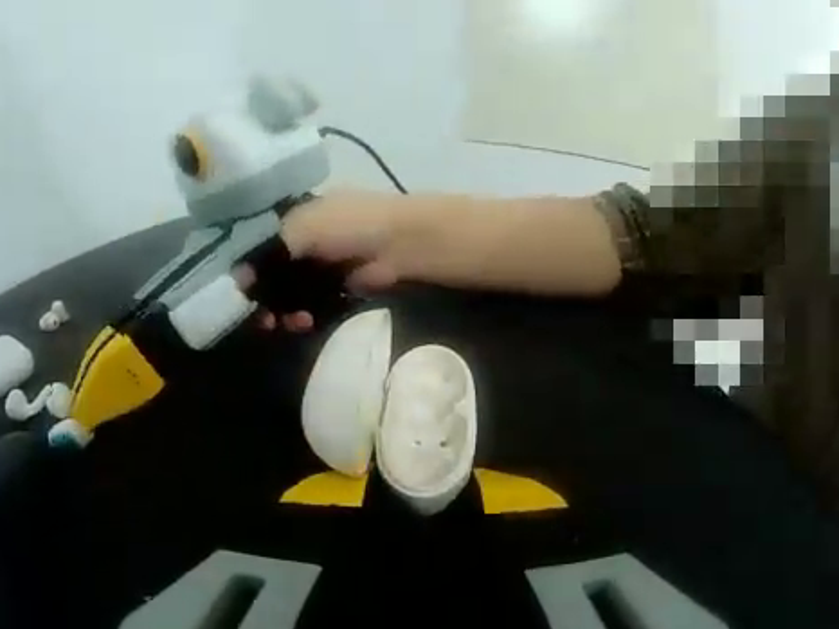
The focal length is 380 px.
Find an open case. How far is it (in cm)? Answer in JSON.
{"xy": [396, 419], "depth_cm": 10.4}
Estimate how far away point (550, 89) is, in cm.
65.0
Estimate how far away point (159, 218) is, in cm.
56.4
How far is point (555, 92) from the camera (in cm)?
65.2
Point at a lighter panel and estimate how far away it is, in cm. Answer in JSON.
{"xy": [573, 4], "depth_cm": 56.7}
